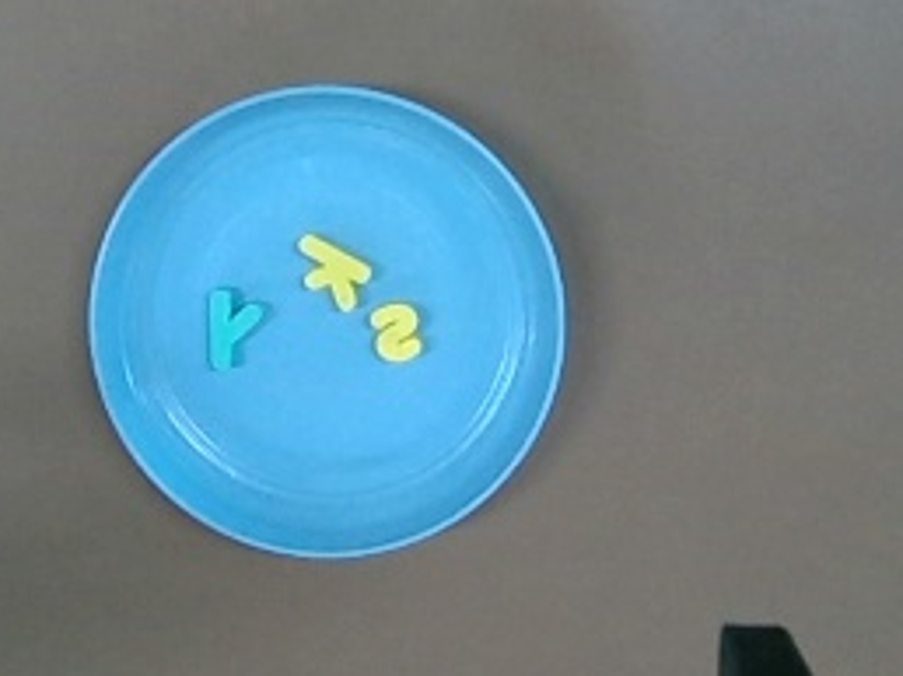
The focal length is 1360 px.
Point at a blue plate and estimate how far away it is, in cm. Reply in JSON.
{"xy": [323, 295], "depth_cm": 58.1}
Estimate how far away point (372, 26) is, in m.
0.582
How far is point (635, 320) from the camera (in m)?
0.585
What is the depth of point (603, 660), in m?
0.591
